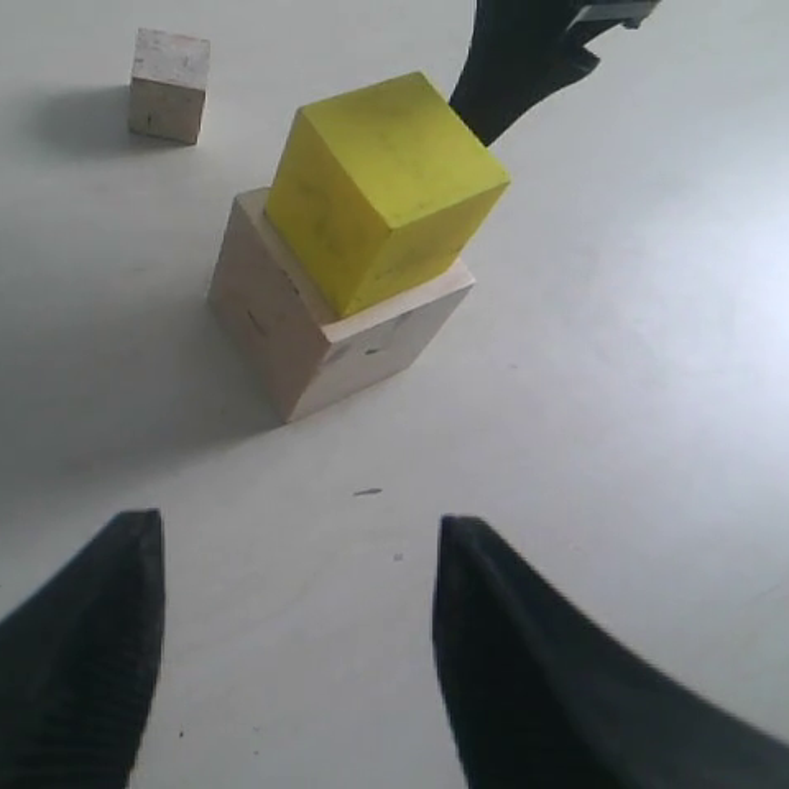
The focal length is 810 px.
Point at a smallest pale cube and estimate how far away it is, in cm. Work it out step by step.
Location: (170, 64)
Opposite edges: (161, 136), (176, 35)
Span in pixels = sqrt((176 - 161)**2 + (136 - 35)**2) = 102 px
True span ~ 5.3 cm
Distance from the camera = focal length * true span / span in pixels = 810 * 5.3 / 102 = 42.1 cm
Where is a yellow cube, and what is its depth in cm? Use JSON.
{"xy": [387, 184], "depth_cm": 28.1}
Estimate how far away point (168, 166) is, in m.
0.44
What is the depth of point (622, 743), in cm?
6.6
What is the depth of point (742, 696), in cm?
37.1
